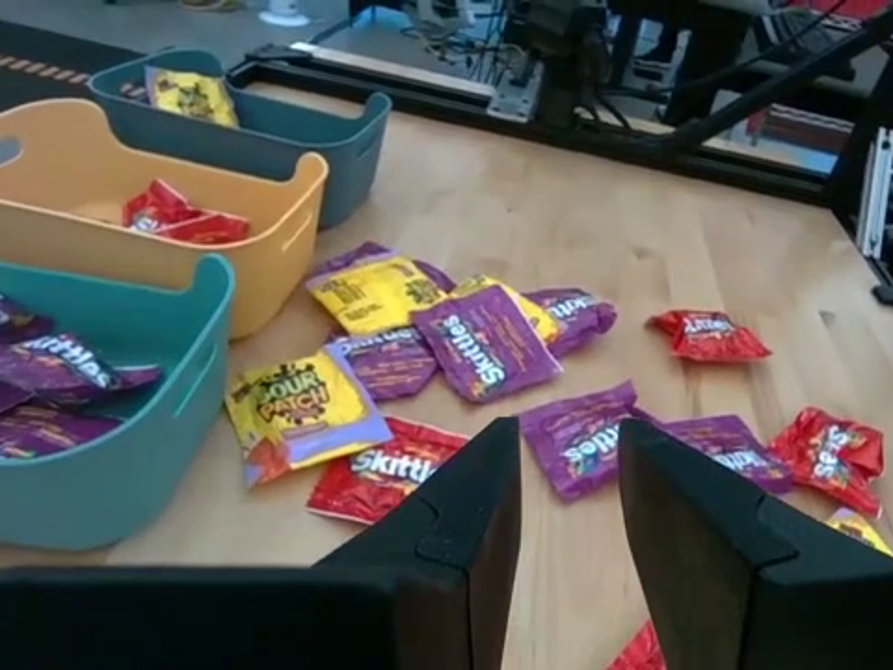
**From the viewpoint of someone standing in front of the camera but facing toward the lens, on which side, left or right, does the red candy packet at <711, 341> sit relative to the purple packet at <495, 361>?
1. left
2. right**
1

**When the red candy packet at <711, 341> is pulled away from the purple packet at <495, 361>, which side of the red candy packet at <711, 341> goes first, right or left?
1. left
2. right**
2

